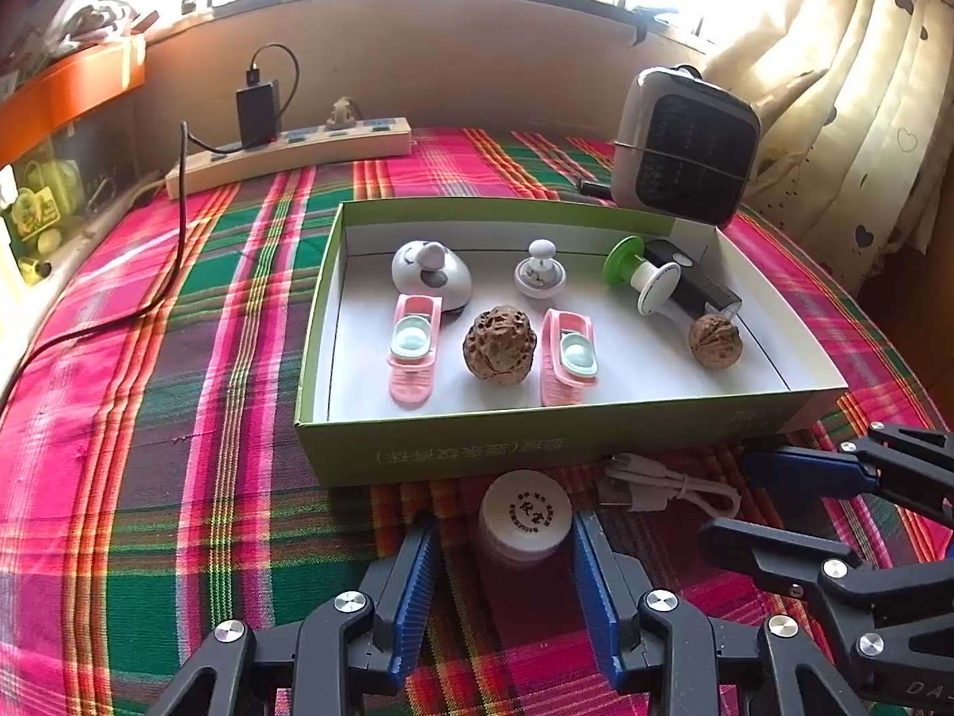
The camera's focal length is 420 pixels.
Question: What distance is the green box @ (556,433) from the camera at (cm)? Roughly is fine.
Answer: 12 centimetres

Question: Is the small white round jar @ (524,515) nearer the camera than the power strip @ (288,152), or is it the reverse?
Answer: The small white round jar

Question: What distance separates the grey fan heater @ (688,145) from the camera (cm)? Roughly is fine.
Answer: 24 centimetres

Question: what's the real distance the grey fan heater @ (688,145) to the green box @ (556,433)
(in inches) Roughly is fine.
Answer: 10 inches

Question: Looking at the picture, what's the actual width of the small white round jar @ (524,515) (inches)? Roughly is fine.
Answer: 1 inch

